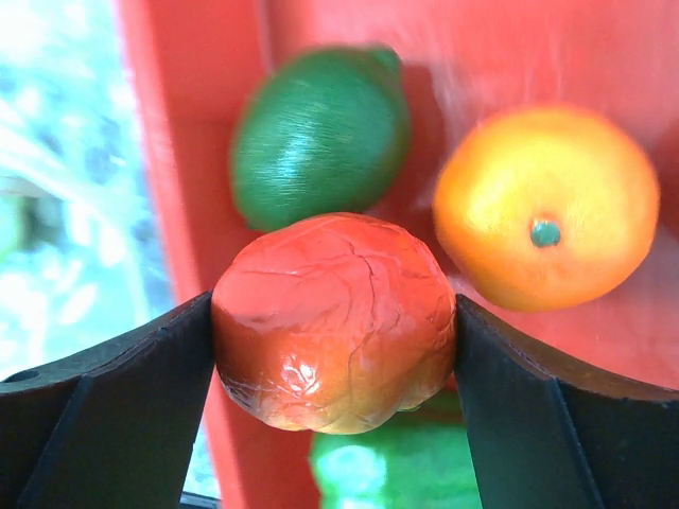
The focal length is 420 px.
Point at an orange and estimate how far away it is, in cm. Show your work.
Position in the image: (547, 193)
Opposite edges: (480, 125), (615, 286)
Apparent span = sqrt((615 - 480)^2 + (286 - 125)^2) = 210 px
Actual span: about 7.1 cm
Depth = focal length * actual span / apparent span = 420 * 7.1 / 210 = 14.2 cm
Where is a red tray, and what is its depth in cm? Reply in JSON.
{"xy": [480, 57], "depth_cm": 17.9}
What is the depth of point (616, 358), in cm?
18.9
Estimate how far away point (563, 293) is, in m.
0.139
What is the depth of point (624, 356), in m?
0.188
